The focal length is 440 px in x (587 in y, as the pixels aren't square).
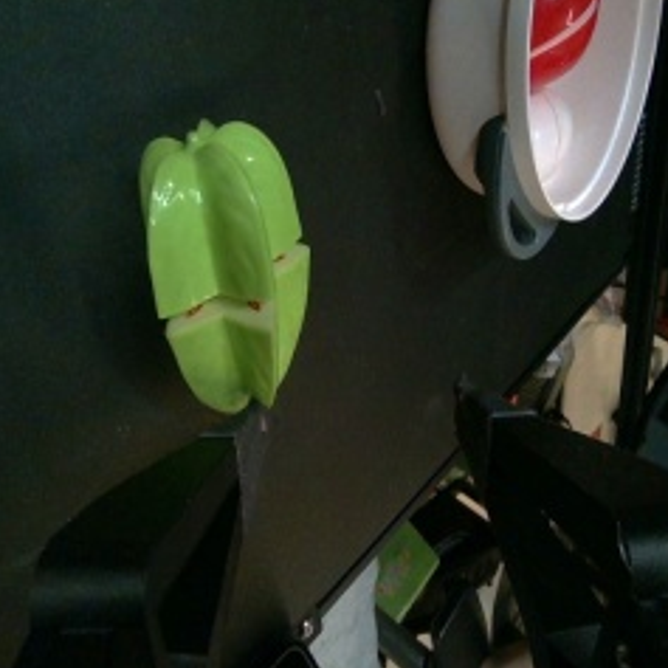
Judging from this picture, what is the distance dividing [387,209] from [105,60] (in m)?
0.114

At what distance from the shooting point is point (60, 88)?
4.68 inches

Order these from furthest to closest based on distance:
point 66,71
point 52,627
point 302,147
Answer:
point 302,147, point 66,71, point 52,627

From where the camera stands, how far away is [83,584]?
0.227 ft

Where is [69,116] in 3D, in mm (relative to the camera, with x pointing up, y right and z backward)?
(45, -72, -121)

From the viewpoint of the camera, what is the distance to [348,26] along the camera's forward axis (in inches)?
6.55

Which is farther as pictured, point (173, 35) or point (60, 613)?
point (173, 35)

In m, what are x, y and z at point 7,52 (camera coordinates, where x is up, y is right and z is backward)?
(0.053, -0.082, -0.111)

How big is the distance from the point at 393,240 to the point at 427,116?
4.4 centimetres

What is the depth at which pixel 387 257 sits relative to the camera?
0.662ft

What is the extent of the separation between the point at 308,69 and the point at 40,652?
0.148 metres

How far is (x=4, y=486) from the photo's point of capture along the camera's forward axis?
0.130 meters

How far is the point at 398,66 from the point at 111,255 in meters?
0.125

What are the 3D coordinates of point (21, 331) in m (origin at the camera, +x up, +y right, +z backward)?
(0.001, -0.088, -0.125)

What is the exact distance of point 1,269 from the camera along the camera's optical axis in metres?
0.119

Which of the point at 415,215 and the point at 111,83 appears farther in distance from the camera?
the point at 415,215

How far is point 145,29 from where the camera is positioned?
0.128 meters

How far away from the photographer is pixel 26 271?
0.402 feet

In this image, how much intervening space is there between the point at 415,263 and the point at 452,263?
0.091 ft

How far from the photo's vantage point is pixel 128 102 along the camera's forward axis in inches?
5.08

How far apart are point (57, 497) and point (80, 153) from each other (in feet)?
0.262

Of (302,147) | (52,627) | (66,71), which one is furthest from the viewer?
(302,147)

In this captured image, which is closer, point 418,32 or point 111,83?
point 111,83
